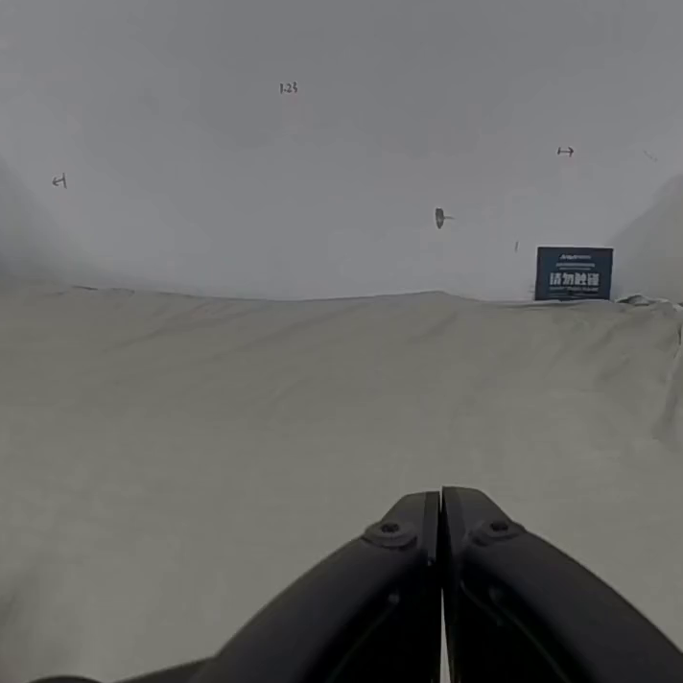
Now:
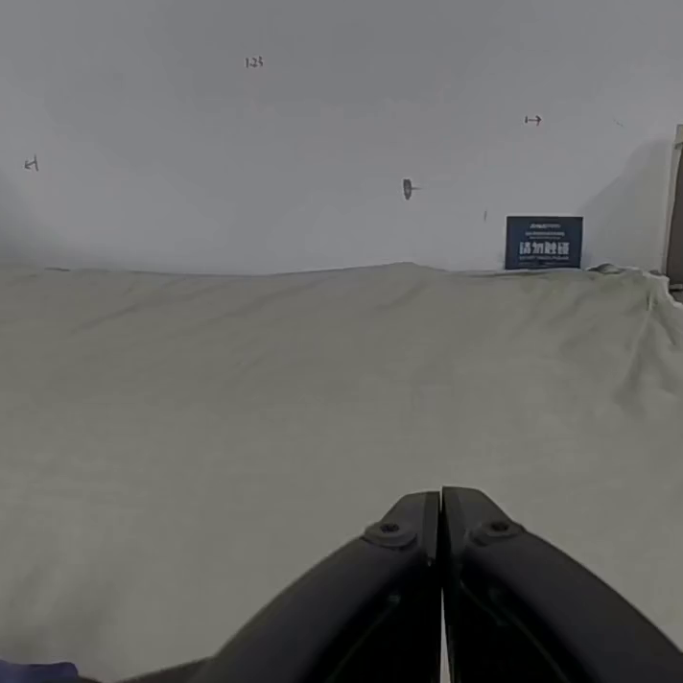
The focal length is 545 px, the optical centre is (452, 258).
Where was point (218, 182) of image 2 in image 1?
[249, 206]
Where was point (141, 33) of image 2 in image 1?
[174, 54]
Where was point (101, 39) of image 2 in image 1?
[133, 59]
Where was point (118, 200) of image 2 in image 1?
[147, 221]
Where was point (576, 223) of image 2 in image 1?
[606, 255]
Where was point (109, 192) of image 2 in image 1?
[139, 212]
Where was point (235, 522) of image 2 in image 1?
[277, 554]
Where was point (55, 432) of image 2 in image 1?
[87, 456]
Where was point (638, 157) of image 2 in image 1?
[668, 190]
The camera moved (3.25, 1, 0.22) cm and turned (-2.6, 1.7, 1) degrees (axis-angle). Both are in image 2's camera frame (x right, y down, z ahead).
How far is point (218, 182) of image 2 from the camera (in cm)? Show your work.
In image 1: (249, 206)
Lens distortion: too large to triangulate
Depth ≈ 115.5 cm
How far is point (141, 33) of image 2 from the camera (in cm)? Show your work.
In image 1: (174, 54)
Lens distortion: too large to triangulate
Depth ≈ 104.7 cm
